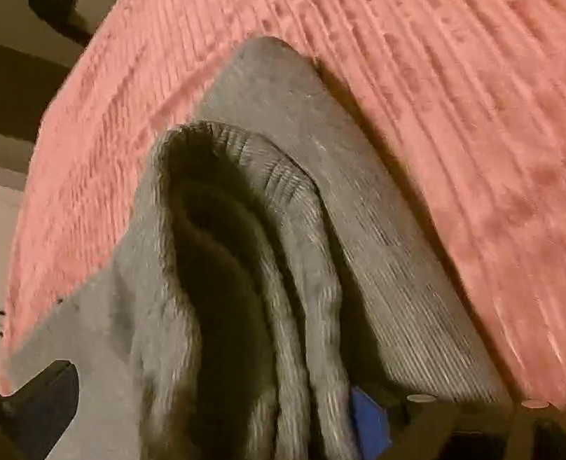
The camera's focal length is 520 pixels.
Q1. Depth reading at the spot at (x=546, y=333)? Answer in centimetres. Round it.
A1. 14 cm

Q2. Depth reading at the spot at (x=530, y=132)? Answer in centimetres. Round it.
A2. 16 cm

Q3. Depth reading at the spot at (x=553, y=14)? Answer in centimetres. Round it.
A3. 16 cm

